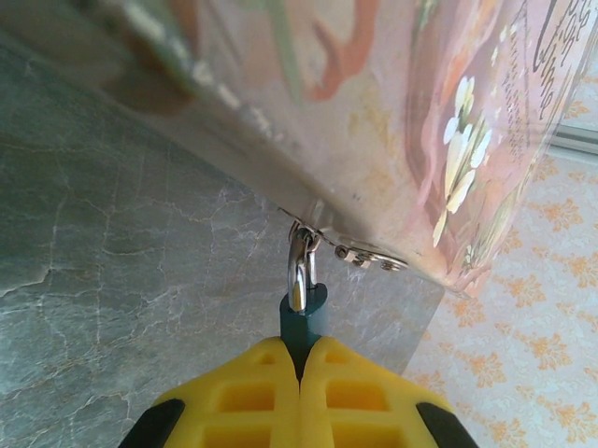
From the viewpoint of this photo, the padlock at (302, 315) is 0.093 m away.
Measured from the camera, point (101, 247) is 0.116 m away.
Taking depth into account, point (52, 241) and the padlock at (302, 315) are 0.074 m apart.
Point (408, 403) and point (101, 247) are 0.099 m apart.
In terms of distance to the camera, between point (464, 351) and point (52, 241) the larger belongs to point (464, 351).
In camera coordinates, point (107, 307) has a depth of 0.126 m.
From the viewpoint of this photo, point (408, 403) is 0.063 m away.
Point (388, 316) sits 0.383 m from the camera.
